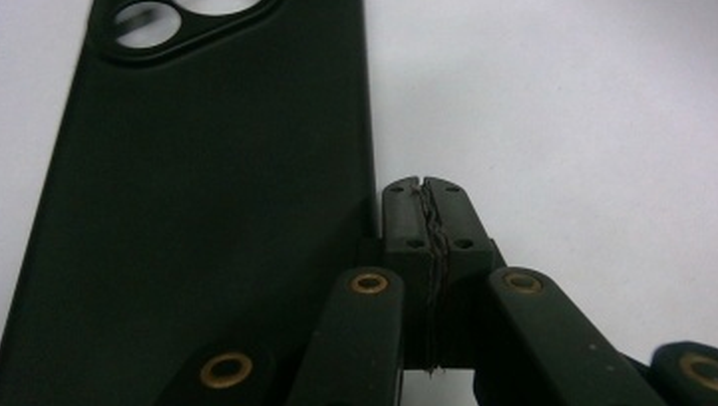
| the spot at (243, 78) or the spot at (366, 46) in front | the spot at (243, 78) |
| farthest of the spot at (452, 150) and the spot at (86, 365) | the spot at (452, 150) |
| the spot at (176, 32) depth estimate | 113 mm |
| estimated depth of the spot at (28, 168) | 112 mm |
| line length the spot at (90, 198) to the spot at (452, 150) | 89 mm |
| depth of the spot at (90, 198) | 96 mm |
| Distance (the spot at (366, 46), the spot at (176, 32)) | 54 mm |
